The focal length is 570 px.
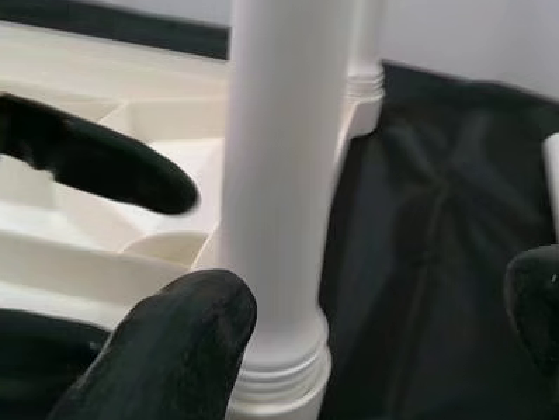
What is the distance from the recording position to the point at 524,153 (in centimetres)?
47.6

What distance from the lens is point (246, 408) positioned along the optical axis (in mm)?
215

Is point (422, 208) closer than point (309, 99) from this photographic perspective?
No

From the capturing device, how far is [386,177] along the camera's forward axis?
42.0 centimetres

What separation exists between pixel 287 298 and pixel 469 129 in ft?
1.192

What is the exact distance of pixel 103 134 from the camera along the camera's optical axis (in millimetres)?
206

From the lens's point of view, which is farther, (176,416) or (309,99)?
(309,99)

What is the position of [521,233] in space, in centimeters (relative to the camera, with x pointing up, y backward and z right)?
(-1.6, -37.6, 16.6)

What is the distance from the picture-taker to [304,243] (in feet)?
0.660

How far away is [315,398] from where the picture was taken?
226 millimetres

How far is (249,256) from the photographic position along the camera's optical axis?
0.203 m

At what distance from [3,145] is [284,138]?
0.098 metres

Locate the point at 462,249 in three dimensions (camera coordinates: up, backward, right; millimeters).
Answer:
(-25, -351, 116)

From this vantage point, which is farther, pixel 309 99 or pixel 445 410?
pixel 445 410

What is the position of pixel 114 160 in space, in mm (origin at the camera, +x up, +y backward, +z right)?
(17, -208, -57)

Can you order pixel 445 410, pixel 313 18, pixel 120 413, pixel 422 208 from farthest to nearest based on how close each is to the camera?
pixel 422 208 > pixel 445 410 > pixel 313 18 > pixel 120 413

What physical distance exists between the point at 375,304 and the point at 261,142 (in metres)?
0.146

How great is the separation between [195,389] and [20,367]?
0.104m

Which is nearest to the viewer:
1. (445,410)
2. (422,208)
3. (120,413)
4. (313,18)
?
(120,413)

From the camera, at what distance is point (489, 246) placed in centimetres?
35.9

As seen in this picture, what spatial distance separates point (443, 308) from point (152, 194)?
17.0 cm

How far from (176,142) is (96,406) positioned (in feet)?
1.209

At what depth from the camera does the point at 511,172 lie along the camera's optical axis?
0.447 meters
